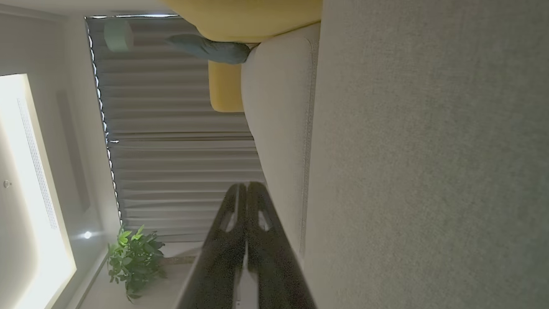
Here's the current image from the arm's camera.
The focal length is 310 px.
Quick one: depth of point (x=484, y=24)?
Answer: 14.8 cm.
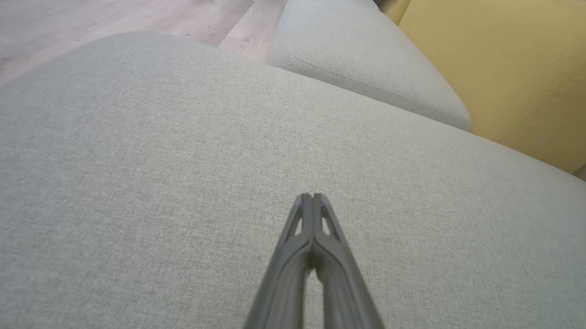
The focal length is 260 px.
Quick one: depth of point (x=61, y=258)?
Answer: 15.1 cm.
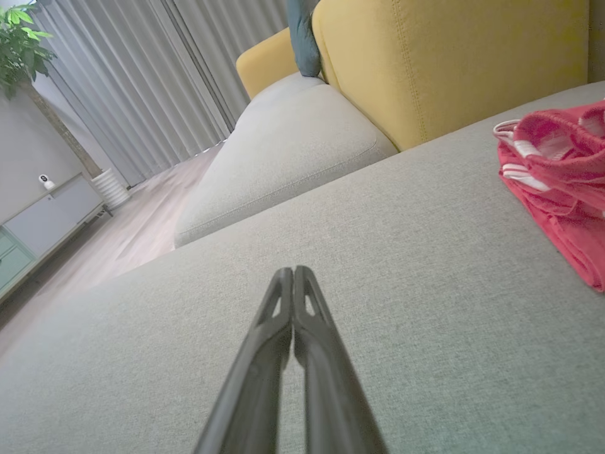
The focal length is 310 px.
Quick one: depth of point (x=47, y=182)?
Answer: 274.0 cm.
